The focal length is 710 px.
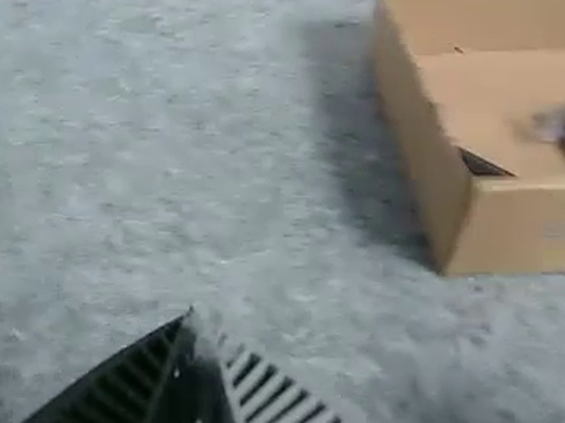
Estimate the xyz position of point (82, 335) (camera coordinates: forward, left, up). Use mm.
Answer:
(245, 70, -43)

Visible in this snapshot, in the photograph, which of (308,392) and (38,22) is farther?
(38,22)

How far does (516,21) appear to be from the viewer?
1.224ft

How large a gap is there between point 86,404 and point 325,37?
0.300m

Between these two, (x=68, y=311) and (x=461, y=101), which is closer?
(x=68, y=311)

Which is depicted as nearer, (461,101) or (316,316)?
(316,316)

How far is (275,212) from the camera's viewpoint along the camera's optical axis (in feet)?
0.950

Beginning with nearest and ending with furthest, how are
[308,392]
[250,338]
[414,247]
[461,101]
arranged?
[308,392]
[250,338]
[414,247]
[461,101]

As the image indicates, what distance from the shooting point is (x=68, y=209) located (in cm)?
28.3

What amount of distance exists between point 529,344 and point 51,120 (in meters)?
0.219

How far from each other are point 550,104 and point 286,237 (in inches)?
5.99

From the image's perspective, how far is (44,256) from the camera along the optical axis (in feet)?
0.876

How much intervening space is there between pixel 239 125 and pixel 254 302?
9.7 cm

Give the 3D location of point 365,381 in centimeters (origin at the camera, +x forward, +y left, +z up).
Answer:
(24.2, -2.8, -5.7)

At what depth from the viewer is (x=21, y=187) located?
28.9 cm

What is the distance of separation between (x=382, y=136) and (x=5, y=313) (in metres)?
0.177

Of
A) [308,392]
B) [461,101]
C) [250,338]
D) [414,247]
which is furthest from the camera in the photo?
[461,101]

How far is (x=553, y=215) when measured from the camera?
0.260 metres

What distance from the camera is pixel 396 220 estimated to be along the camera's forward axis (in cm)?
29.2

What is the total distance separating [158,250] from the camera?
273 millimetres

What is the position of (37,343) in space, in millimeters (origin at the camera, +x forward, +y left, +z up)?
(242, 85, -46)

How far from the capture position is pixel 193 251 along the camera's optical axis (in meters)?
0.273

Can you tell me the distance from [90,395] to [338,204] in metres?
0.199
